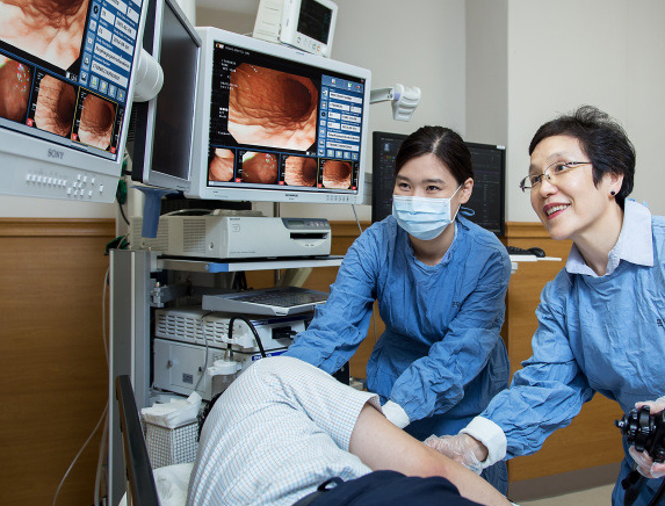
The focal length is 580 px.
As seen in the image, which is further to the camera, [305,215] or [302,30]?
[305,215]

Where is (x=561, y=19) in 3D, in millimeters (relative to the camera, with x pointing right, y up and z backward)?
(1102, 1128, -2776)

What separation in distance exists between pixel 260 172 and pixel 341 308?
0.53 m

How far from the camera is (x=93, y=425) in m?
2.31

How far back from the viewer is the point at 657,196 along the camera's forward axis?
3104mm

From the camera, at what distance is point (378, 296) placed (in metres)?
1.68

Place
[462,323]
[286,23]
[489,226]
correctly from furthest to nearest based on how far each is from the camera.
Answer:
[489,226] > [286,23] > [462,323]

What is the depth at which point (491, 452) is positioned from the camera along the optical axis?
44.5 inches

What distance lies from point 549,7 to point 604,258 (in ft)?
6.64

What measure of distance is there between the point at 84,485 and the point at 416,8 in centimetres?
262

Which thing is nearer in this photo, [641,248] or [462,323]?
[641,248]

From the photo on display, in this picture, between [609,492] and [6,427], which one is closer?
[6,427]

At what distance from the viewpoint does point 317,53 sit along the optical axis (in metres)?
2.23

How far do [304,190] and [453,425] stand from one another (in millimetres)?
851

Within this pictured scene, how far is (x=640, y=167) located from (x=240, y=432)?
2875 mm

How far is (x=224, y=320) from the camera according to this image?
61.3 inches

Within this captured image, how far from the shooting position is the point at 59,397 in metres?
2.26

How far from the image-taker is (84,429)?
2.30 m

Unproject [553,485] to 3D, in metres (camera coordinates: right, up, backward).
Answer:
(1.05, -1.11, -2.76)

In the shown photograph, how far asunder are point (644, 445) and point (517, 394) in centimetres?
31

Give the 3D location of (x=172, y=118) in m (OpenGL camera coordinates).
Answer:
(-0.41, 0.35, -1.51)

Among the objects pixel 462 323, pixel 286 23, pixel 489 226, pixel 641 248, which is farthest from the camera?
pixel 489 226

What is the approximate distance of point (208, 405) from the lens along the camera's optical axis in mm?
1435
